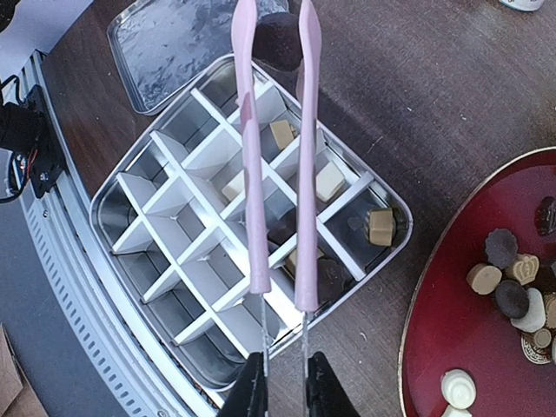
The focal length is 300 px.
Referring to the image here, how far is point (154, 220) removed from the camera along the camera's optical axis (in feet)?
0.69

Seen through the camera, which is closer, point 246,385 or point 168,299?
point 246,385

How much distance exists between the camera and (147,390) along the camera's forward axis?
23.8cm

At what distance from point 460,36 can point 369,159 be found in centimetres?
15.9

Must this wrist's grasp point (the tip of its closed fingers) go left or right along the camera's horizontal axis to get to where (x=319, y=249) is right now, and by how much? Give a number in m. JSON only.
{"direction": "right", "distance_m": 0.024}

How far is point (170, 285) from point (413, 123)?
0.771 feet

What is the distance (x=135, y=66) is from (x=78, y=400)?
16.60 inches

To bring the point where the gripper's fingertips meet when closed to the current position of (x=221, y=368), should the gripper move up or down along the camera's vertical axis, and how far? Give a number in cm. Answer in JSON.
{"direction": "down", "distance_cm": 7.3}

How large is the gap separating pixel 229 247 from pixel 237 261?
0.51 inches

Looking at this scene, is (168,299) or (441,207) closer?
(441,207)

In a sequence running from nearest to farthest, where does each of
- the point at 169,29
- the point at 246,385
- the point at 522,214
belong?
1. the point at 246,385
2. the point at 522,214
3. the point at 169,29

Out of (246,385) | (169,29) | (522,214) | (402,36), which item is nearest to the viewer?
(246,385)

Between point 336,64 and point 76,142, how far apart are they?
31.1 centimetres

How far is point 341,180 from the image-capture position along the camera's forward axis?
0.648ft

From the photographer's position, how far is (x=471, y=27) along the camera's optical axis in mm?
210

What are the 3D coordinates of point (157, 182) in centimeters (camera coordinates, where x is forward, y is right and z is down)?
(25.5, -11.5, -2.2)

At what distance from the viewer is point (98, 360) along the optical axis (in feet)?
0.83

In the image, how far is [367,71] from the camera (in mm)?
228

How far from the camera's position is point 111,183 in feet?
0.69

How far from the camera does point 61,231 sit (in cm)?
28.0

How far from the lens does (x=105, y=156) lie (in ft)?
0.92

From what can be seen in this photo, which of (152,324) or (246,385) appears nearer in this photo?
(246,385)

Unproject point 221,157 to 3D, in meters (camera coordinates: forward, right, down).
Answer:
(0.224, -0.048, -0.038)

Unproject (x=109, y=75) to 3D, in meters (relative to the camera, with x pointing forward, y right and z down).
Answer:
(0.296, -0.213, -0.161)

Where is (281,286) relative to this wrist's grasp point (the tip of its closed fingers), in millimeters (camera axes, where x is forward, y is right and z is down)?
(86, -2, -5)

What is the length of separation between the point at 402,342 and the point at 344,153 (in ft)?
0.44

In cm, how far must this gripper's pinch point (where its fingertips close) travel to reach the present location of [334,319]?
13.2
